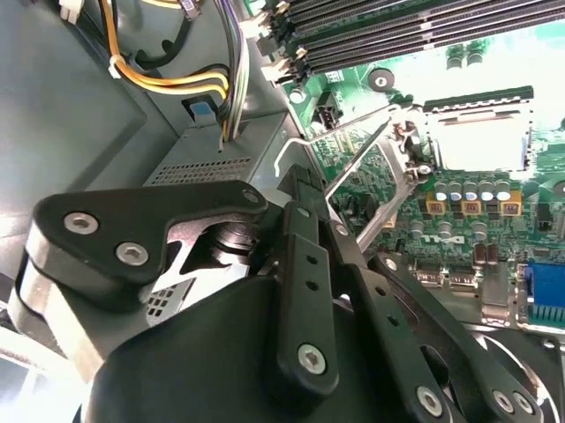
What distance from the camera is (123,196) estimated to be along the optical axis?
86 mm

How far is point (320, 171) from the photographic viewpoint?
22.6cm

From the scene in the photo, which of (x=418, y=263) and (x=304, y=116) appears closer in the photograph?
(x=304, y=116)

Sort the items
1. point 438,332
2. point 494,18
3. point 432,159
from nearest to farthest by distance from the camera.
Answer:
1. point 438,332
2. point 494,18
3. point 432,159

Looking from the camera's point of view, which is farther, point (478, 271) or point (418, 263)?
point (418, 263)

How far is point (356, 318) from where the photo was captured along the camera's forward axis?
0.090 m

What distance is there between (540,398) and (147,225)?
0.207 metres

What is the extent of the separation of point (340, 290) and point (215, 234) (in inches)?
1.66

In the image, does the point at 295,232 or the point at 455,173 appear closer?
the point at 295,232

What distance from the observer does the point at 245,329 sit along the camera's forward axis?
0.071 meters

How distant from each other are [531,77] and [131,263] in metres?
0.157

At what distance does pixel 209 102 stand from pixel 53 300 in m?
0.173

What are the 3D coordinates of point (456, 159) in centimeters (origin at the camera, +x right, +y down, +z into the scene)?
(8.5, -2.4, 16.8)

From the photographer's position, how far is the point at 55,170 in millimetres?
185

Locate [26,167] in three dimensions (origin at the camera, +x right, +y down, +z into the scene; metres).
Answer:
(-0.128, -0.021, 0.174)

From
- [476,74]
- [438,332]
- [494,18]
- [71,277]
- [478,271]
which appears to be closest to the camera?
[71,277]

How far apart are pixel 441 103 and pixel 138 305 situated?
0.148 meters

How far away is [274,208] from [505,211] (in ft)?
0.443

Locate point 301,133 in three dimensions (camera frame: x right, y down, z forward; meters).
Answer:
(0.012, -0.047, 0.214)

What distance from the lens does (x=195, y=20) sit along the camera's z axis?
7.13 inches

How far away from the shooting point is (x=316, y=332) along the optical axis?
0.227 ft

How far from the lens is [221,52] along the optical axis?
0.191 m

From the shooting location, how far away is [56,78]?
18.5 cm
